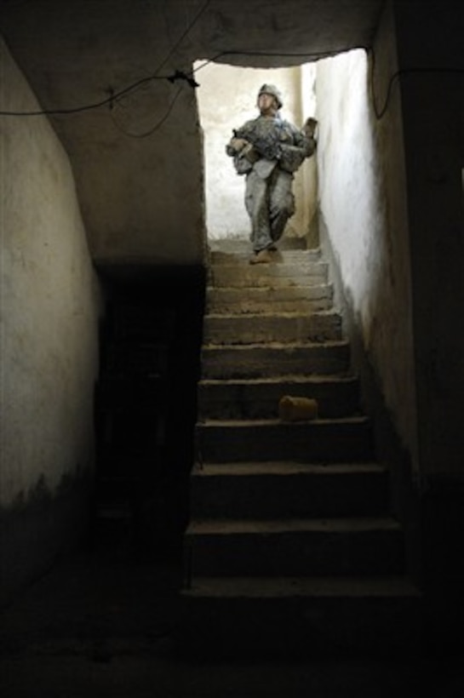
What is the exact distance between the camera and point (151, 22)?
3326 mm

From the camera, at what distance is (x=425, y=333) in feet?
9.36

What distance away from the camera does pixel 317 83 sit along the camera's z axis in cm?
672

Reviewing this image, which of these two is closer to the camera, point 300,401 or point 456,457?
point 456,457

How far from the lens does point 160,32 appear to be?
3418 mm

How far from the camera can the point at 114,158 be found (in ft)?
15.2

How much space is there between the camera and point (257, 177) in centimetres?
627

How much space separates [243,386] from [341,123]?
2447 mm

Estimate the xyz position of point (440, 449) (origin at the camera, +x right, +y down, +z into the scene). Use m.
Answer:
(1.03, 0.49, 2.80)

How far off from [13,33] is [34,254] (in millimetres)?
1318

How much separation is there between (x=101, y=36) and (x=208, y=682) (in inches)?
140

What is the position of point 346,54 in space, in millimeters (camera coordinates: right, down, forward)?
(931, -2382, 4590)

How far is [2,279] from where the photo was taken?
3.30 metres

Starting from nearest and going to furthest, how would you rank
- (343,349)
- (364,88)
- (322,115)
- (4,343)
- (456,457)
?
(456,457)
(4,343)
(364,88)
(343,349)
(322,115)

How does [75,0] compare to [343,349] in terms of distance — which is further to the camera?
[343,349]

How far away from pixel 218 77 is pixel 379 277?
242 inches

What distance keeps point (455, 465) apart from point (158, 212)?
3.43 metres

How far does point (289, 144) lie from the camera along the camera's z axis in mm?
6375

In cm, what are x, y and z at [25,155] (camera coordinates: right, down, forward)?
(-135, -127, 371)

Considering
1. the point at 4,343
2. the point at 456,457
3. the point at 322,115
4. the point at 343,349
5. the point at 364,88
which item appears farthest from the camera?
the point at 322,115

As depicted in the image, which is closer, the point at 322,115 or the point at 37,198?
the point at 37,198

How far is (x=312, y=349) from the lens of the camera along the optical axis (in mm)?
4762

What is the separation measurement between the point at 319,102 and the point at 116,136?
304 centimetres
